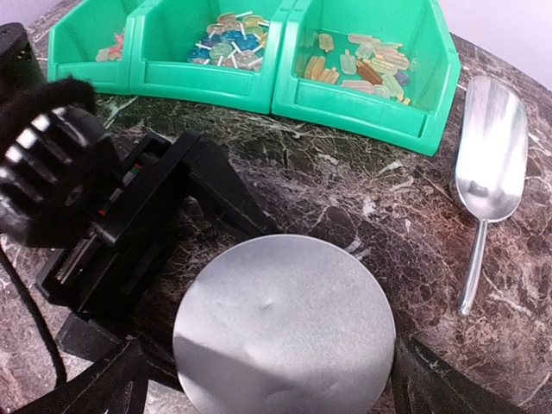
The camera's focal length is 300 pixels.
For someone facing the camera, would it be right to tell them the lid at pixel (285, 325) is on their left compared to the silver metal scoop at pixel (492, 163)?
no
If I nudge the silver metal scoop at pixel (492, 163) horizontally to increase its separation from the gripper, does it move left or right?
right
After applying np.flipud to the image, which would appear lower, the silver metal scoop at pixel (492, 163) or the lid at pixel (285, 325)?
the silver metal scoop
